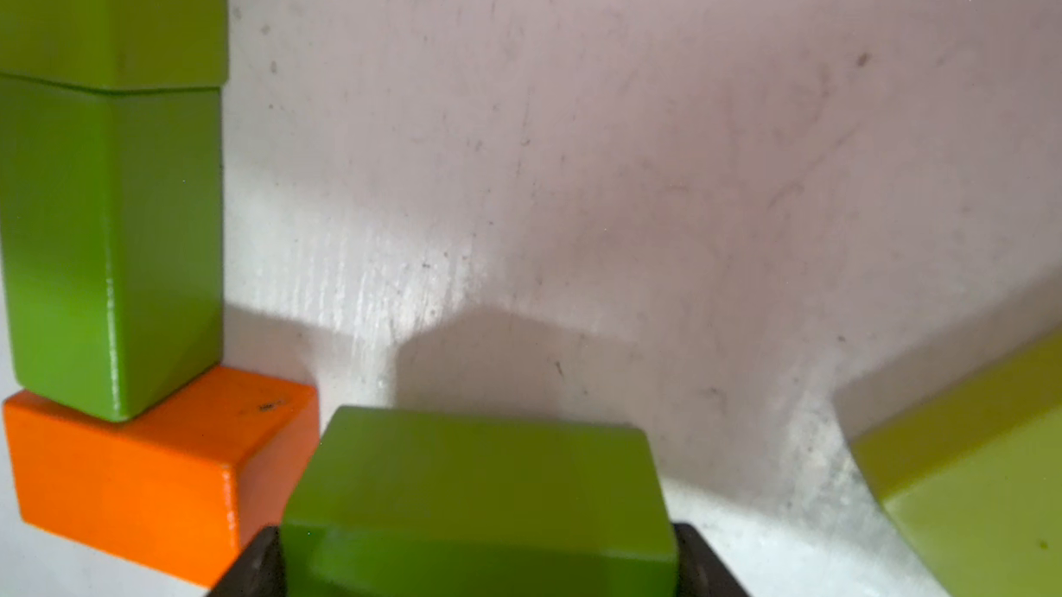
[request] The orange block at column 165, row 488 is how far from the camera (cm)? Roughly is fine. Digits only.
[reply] 12
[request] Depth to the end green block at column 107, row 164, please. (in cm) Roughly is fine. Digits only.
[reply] 11
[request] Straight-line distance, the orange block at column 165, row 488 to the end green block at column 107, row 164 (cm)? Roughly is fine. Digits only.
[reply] 6
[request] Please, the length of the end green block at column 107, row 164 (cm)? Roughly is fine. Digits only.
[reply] 6
